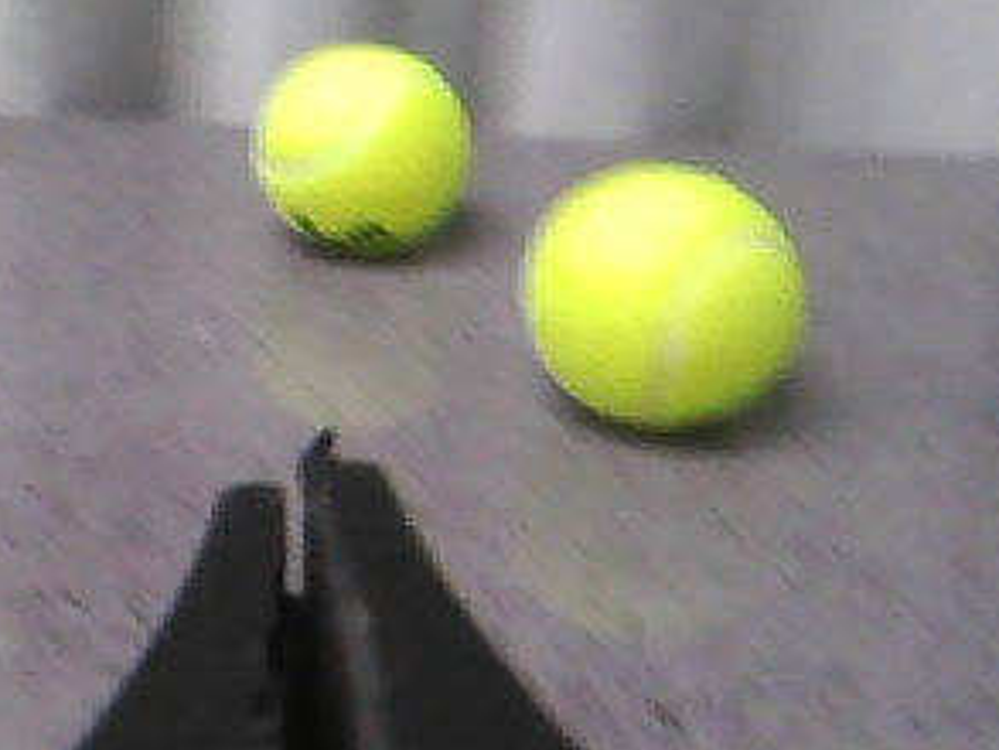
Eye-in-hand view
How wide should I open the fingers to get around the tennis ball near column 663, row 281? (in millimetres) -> about 70 millimeters
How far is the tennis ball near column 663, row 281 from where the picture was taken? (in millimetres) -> about 405 millimeters
